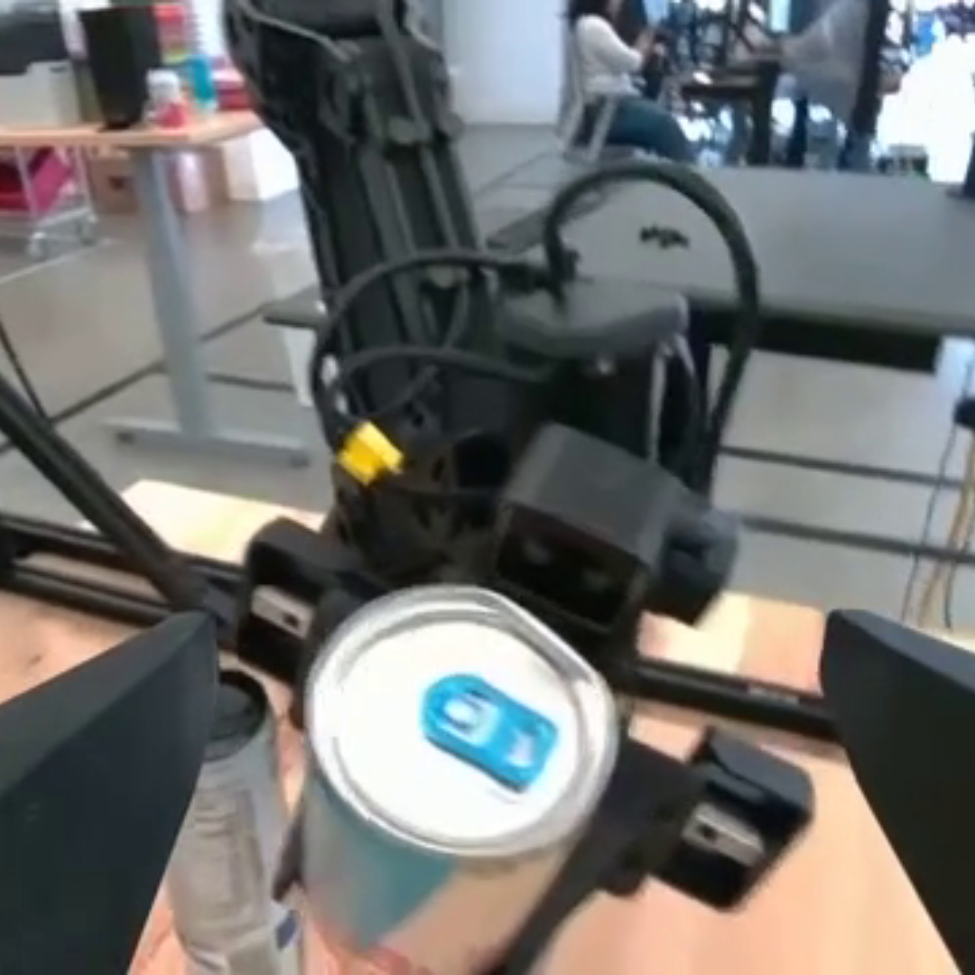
### Must the end effector translate rightward to align with the canned beverage near (234, 930)?
no

### What side-to-side motion aligns the claw with the can near (459, 705)?
left by 0.3 in

### wrist view, how much up or down to line the jaws with the can near (459, 705)?
down by 1.3 in

### How far ahead along the tool axis is the canned beverage near (234, 930) from the TCP?
7.2 in

